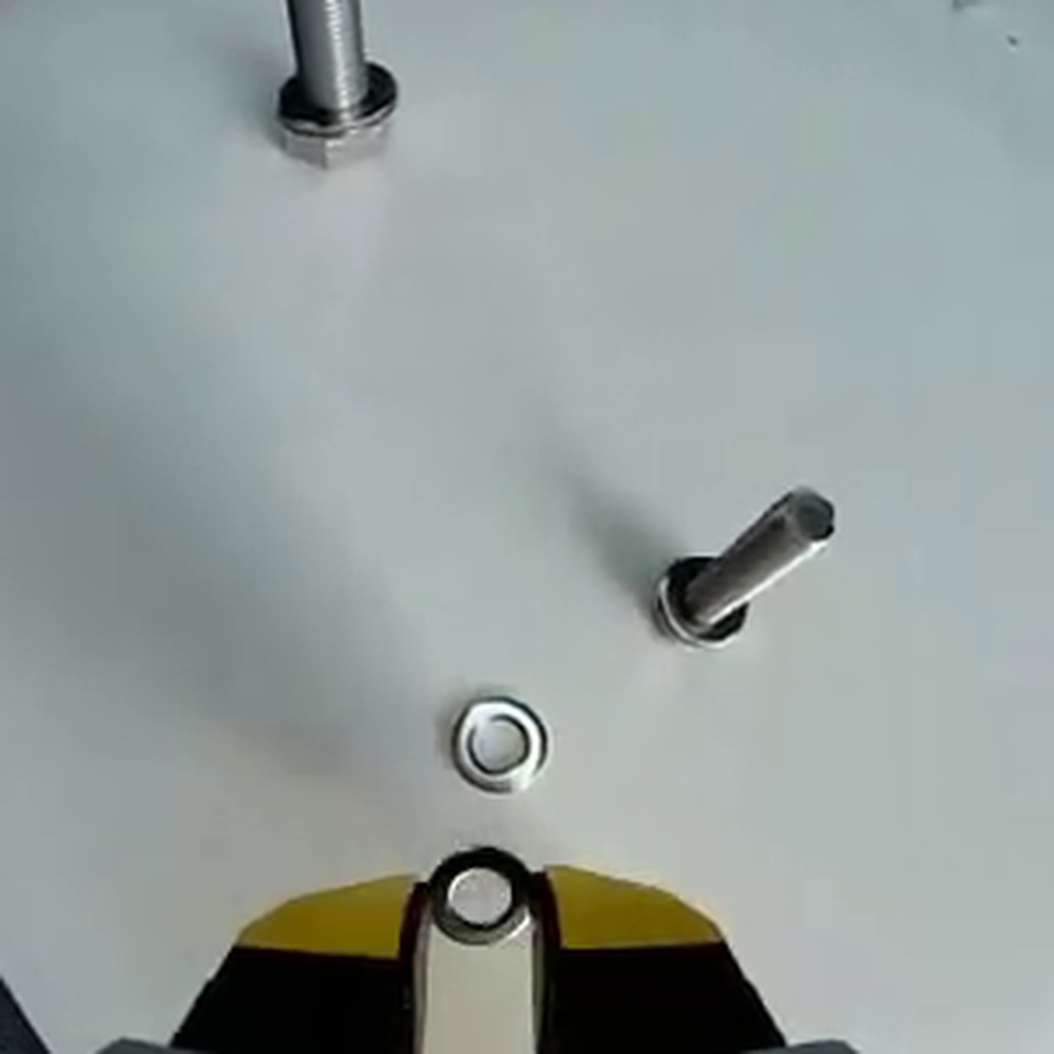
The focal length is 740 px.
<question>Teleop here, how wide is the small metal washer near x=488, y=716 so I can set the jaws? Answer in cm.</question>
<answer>It's about 1.9 centimetres across.</answer>
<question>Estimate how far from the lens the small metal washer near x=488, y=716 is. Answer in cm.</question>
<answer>About 14.9 centimetres from the camera.</answer>
